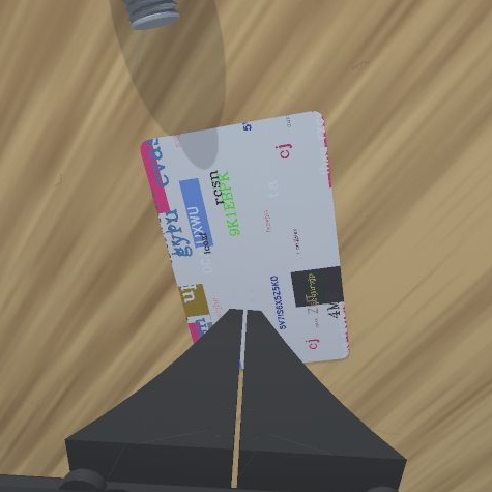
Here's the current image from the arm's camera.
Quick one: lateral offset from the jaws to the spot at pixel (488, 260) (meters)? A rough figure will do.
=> Right 0.08 meters
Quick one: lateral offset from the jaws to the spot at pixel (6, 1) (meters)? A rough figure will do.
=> Left 0.06 meters
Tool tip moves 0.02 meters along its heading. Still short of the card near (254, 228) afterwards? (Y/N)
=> Y
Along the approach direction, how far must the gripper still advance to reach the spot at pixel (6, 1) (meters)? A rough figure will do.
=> 0.04 meters
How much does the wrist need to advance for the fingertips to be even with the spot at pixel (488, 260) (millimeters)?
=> 31 millimeters
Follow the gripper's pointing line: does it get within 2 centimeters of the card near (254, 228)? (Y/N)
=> Y
